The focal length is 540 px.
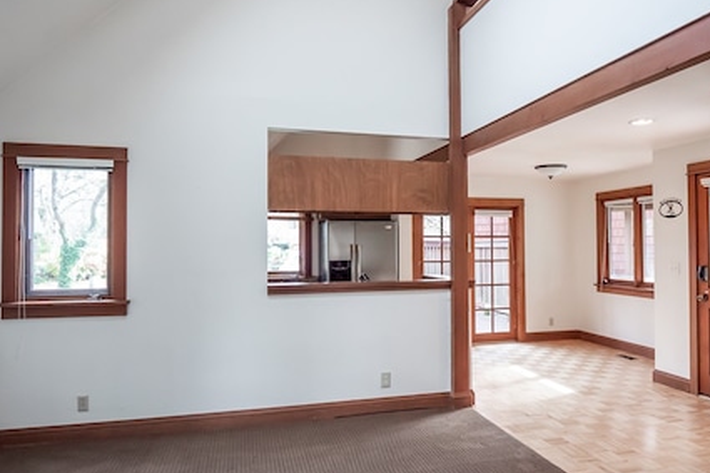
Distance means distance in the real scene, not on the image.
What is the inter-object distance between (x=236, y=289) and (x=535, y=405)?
2.67 metres

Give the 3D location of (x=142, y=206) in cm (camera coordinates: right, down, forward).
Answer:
(-153, -22, 407)

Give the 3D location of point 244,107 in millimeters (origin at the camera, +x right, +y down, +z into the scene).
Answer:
(-835, -991, 4230)

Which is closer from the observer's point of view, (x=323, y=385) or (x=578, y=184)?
(x=323, y=385)

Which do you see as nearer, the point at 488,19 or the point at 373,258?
the point at 488,19

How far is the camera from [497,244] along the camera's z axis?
740 cm

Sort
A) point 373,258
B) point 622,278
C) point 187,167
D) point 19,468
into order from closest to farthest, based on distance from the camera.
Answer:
1. point 19,468
2. point 187,167
3. point 373,258
4. point 622,278

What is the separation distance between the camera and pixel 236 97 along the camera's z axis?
422 centimetres

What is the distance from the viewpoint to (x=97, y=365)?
4013mm

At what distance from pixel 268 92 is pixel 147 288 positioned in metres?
1.73

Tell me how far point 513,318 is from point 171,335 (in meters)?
4.91

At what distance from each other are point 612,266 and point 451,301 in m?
3.50

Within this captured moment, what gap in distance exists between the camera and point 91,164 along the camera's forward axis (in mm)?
4002

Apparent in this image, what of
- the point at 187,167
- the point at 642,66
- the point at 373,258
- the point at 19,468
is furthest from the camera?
the point at 373,258

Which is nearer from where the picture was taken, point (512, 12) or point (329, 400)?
point (512, 12)

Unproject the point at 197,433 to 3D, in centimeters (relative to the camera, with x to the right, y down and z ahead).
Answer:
(-114, 145, 405)

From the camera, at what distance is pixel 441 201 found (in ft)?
15.0

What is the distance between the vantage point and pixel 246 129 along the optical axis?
423 cm

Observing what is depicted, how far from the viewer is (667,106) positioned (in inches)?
132

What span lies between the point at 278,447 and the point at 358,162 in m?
2.22

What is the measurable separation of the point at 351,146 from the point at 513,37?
2.75m

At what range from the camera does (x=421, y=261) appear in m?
6.69

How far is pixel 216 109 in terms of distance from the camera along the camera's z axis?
4.19m
